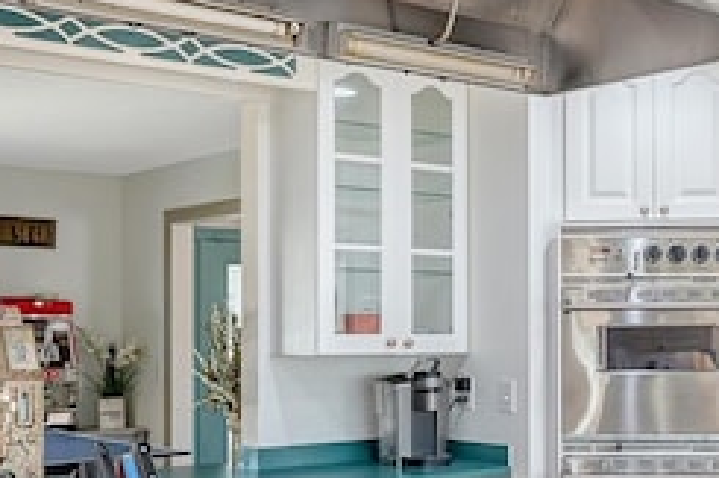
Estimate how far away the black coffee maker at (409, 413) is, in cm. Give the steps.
Edges: (431, 360), (431, 465)
Real size ≈ 36.5 cm
Size in the image = 465 - 360 = 105 px
Focal length ≈ 1180 px
Distance from the camera = focal length × real size / size in the image = 1180 × 36.5 / 105 = 410.2 cm
